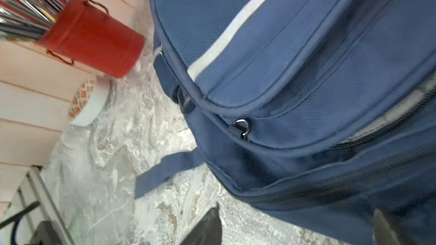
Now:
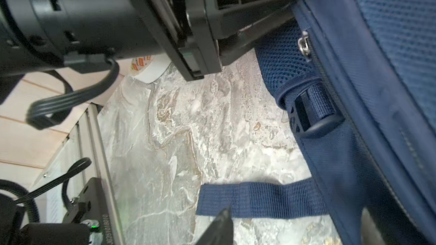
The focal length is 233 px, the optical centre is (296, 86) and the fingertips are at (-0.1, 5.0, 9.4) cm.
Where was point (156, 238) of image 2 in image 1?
[105, 235]
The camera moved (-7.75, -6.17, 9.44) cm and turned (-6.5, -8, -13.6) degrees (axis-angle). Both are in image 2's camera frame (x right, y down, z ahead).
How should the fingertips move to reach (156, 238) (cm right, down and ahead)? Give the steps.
Match in image 1: (105, 235)
Lens distortion: small
With the camera's turn undone = (105, 235) rotated by (6.5, 8, 13.6) degrees = (140, 151)
Shift in y = 151 − 238 = -87 px
Pixels from centre = 151 − 86 = 65 px
Depth = (focal length × move down − pixels from centre × move ahead) / shift = (233 × (-6.17) − 65 × 9.44) / (-87) = (-1437.61 − 613.6) / (-87) = -2051.21 / (-87) = 23.6 cm
Right of the camera ≈ -14.1 cm
Down from the camera ≈ 14.5 cm
Offset = (right, down, depth) − fingertips = (-14.1, 14.5, 23.6) − (-0.1, 5.0, 9.4) = (-14.0, 9.5, 14.2) cm
Between the fingers? no
